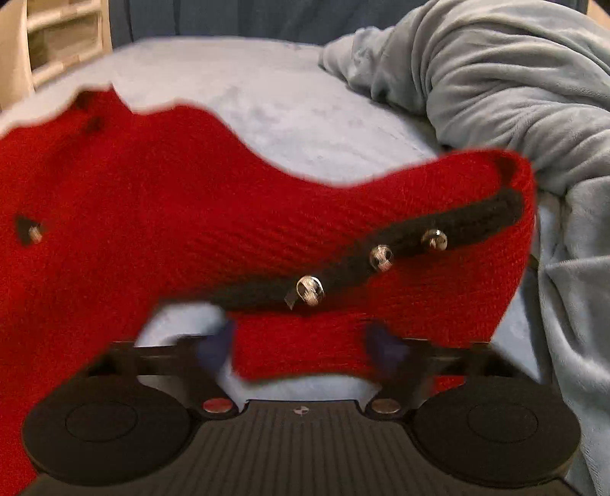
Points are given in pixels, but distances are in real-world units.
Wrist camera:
Tell me how far it is between point (143, 456) and point (337, 246). No need to be exact.
Answer: 0.12 m.
ok so point (143, 456) and point (241, 103), which one is further away from the camera in this shot
Answer: Point (241, 103).
Would you say point (247, 33) sits under 0.39 m away from the camera? True or false?
Answer: False.
